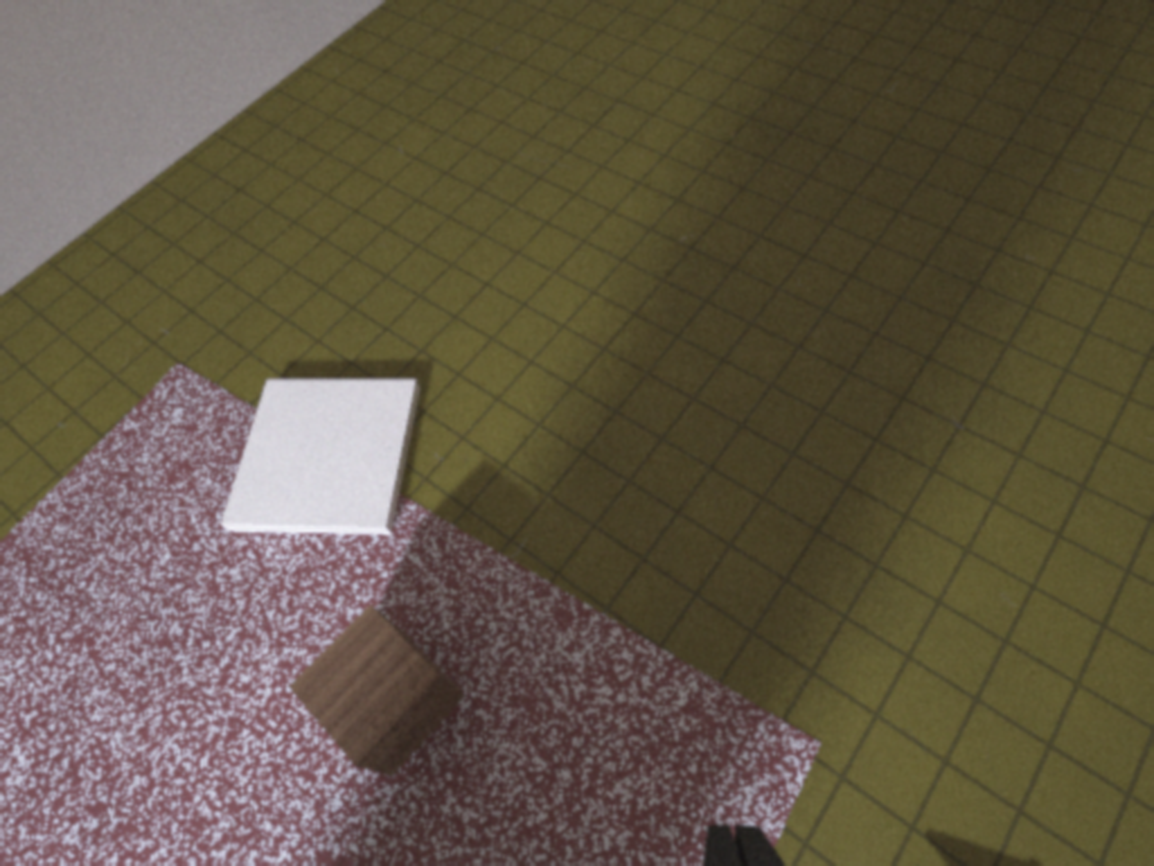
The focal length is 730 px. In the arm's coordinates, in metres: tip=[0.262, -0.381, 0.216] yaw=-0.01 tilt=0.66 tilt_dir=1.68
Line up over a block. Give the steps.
Block: at (377, 693)
Spot straight below the gripper: (698, 845)
Error right in the picture ~ -0.097 m
Error up in the picture ~ 0.038 m
Picture right, in the arm's axes = (cos(yaw), sin(yaw)) = (cos(-0.01), sin(-0.01)) = (1.000, -0.010)
Picture up, in the arm's axes = (-sin(yaw), cos(yaw)) = (0.010, 1.000)
Move = error right * picture right + error up * picture up = -0.097 * (1.000, -0.010) + 0.038 * (0.010, 1.000) = (-0.097, 0.039) m
Goal = tip + move = (0.262, -0.381) + (-0.097, 0.039) = (0.165, -0.342) m
Distance to move = sqrt((-0.097)**2 + 0.039**2) = 0.105 m
Lined up to begin with (within 0.02 m)? 0.105 >= 0.02, so no
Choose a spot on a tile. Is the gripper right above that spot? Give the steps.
Tile: at (325, 456)
Spot straight below the gripper: (698, 845)
Error right in the picture ~ -0.146 m
Error up in the picture ~ 0.138 m
Picture right, in the arm's axes = (cos(yaw), sin(yaw)) = (cos(-0.01), sin(-0.01)) = (1.000, -0.010)
Picture up, in the arm's axes = (-sin(yaw), cos(yaw)) = (0.010, 1.000)
Move = error right * picture right + error up * picture up = -0.146 * (1.000, -0.010) + 0.138 * (0.010, 1.000) = (-0.145, 0.139) m
Goal = tip + move = (0.262, -0.381) + (-0.145, 0.139) = (0.117, -0.242) m
Distance to move = sqrt((-0.145)**2 + 0.139**2) = 0.201 m
Lined up (within 0.02 m)? 0.201 >= 0.02, so no
